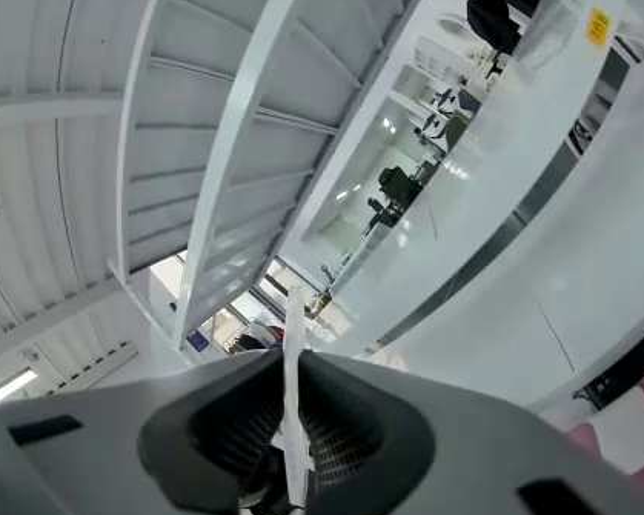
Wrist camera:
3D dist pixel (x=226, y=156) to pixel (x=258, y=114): 10.7 cm
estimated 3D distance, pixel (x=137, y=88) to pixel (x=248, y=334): 453.1 cm
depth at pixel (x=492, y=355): 53.5 cm
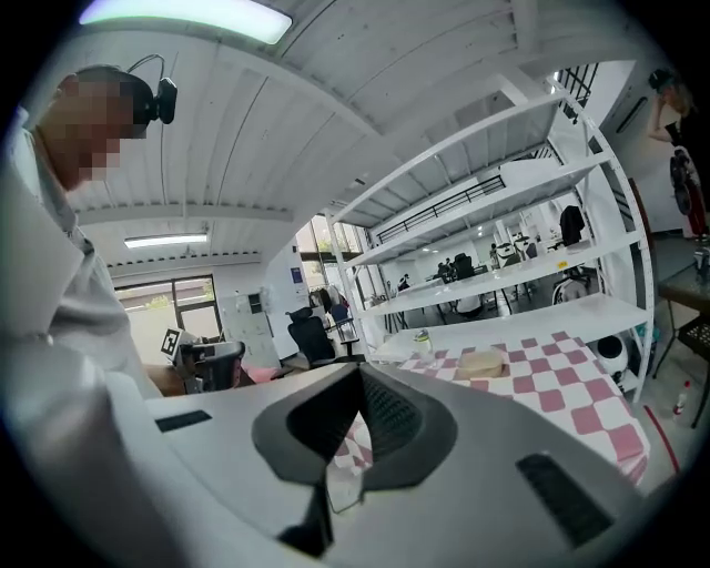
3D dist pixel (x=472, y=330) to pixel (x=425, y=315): 266.2 cm
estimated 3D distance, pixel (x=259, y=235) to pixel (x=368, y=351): 317.6 cm
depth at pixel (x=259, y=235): 309.5 cm
